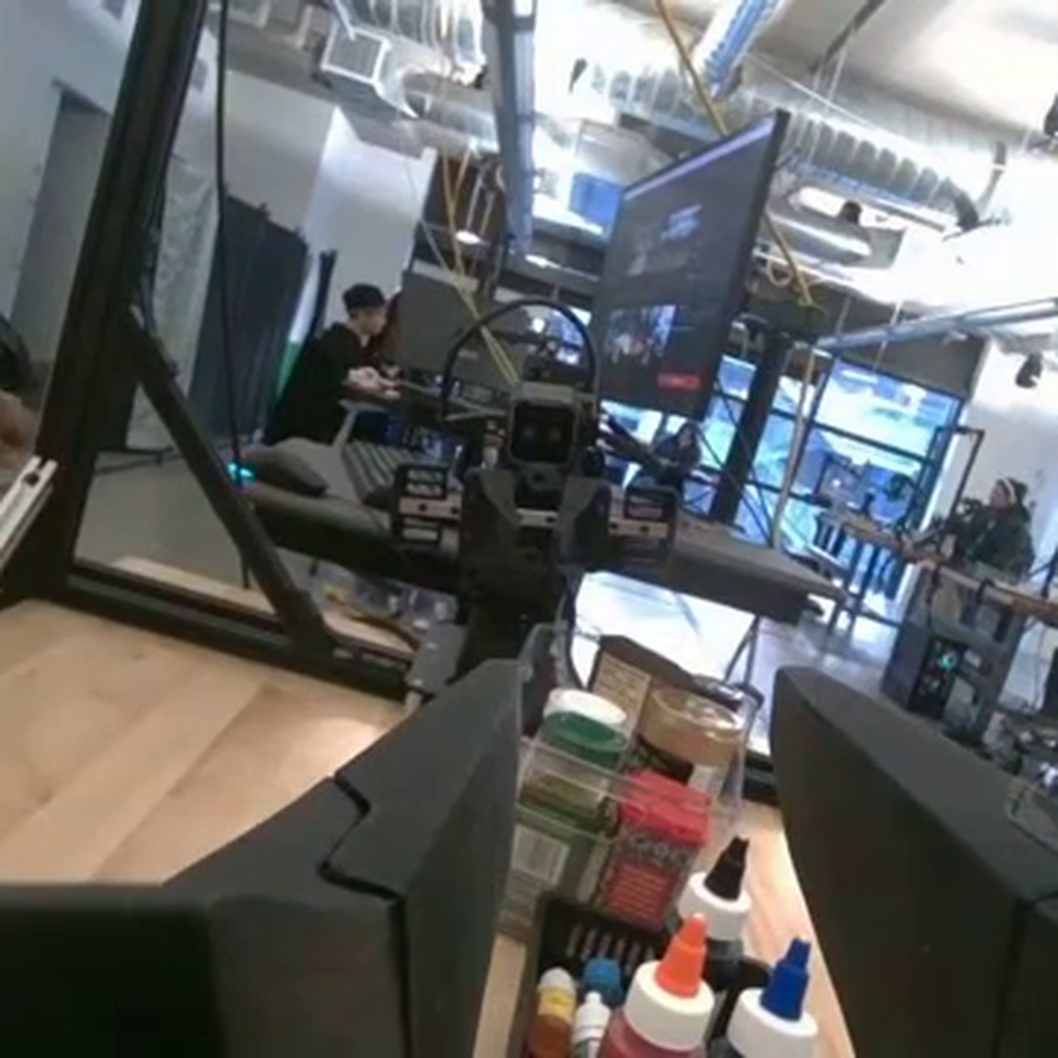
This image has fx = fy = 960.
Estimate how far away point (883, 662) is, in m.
5.273
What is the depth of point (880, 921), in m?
0.079
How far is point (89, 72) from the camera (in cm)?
507.9
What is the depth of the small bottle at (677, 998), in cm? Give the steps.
Actual size ≈ 2.7 cm
Endpoints: (632, 979), (710, 1012)
Size in pixels = √((710 − 632)² + (1012 − 979)²) = 85 px
Depth = focal length × actual size / size in pixels = 960 × 2.7 / 85 = 30.5 cm
